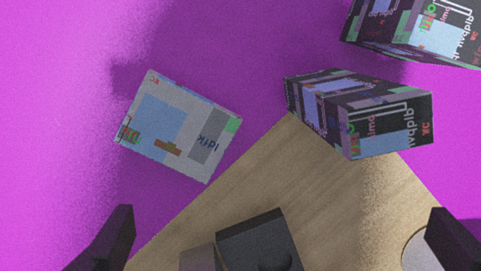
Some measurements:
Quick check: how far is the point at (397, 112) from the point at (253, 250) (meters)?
0.176 metres
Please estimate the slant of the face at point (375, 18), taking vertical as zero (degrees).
0°
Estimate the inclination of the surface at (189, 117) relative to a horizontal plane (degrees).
0°
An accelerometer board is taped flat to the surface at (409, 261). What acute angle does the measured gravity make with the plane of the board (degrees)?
0°
